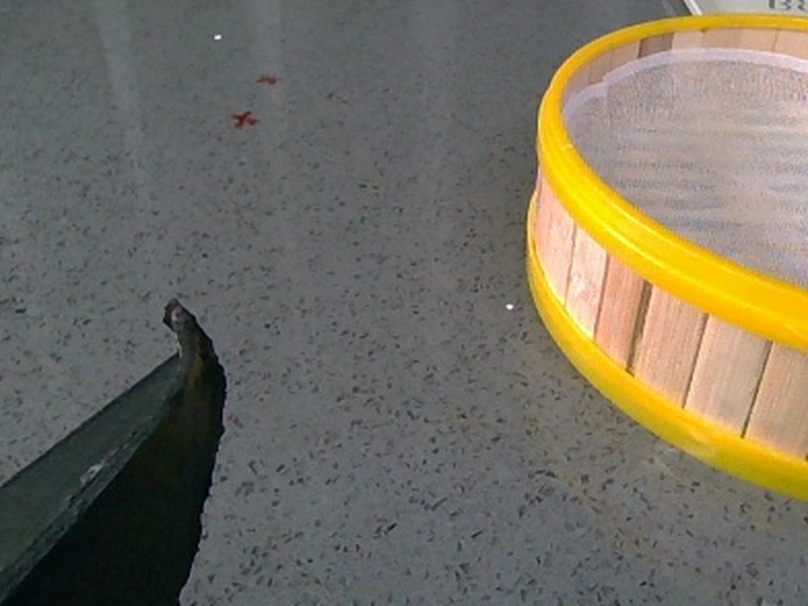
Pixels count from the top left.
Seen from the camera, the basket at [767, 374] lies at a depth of 216 mm.
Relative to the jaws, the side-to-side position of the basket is 65 mm to the right.
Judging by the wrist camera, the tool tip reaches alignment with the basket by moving down.
